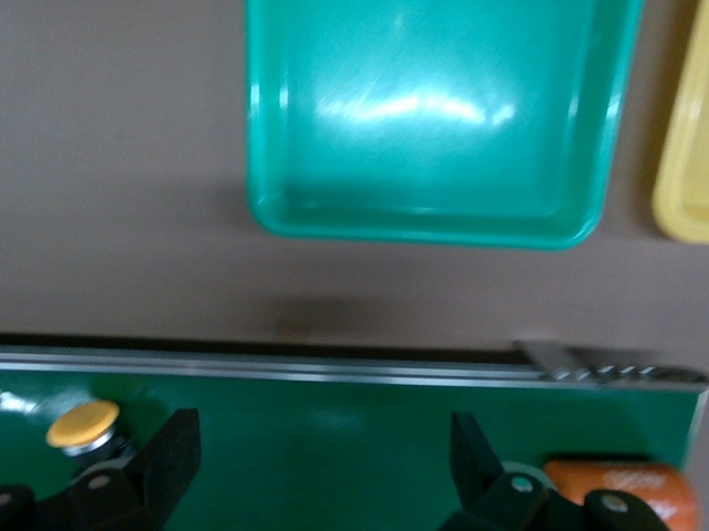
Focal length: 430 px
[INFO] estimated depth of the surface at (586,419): 29.8 centimetres.
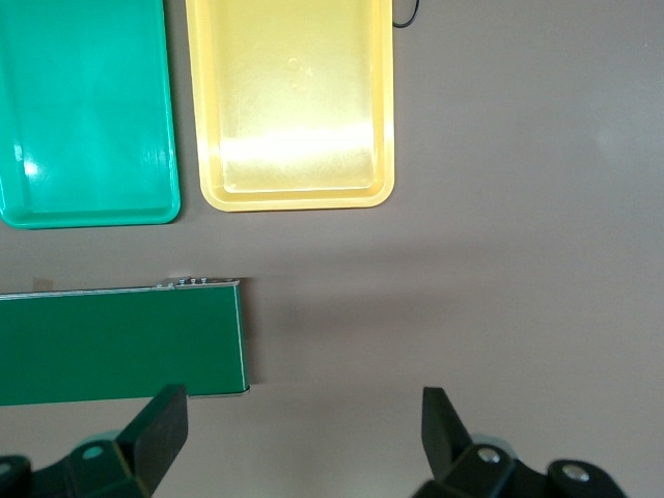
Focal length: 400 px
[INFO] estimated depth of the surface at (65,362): 53.4 centimetres.
